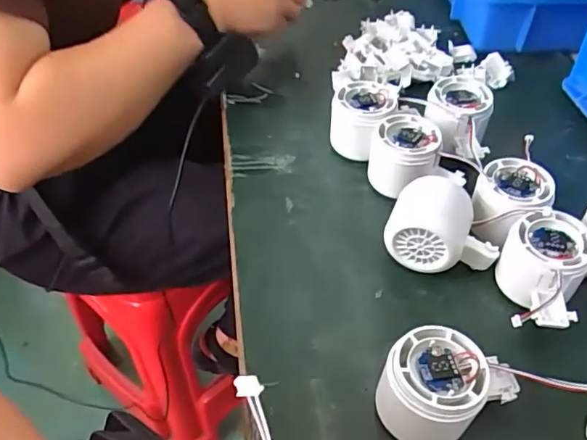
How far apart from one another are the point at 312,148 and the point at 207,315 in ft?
1.57

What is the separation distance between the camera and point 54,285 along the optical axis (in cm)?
70.9

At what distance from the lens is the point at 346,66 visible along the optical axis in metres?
0.59

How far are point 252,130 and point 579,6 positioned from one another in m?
0.38

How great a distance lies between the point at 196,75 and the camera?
52.2 cm

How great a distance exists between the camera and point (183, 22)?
0.50m

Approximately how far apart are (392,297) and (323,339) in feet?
0.21

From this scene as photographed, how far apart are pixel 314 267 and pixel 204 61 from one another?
24.0 centimetres

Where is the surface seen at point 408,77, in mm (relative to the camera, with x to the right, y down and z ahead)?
(125, -150, 578)

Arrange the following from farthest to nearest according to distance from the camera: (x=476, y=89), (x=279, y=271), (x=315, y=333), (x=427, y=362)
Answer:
(x=476, y=89) → (x=279, y=271) → (x=315, y=333) → (x=427, y=362)

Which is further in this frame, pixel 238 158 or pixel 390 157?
pixel 238 158

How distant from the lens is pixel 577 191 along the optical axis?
472mm

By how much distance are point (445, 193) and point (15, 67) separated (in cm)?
34.8

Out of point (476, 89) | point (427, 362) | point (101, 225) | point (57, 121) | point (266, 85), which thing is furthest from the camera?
point (101, 225)

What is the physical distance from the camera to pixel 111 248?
67.4 cm

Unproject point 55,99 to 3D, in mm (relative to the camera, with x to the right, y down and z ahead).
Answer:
(-182, -91, 440)

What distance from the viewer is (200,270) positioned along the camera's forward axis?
0.68m

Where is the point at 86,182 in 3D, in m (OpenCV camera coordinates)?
(-0.240, -0.042, 0.656)

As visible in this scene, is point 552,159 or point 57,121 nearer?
point 57,121

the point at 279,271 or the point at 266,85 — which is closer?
the point at 279,271

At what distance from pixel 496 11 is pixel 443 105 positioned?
20.1 centimetres

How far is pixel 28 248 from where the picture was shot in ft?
2.14

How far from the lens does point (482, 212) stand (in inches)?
15.99
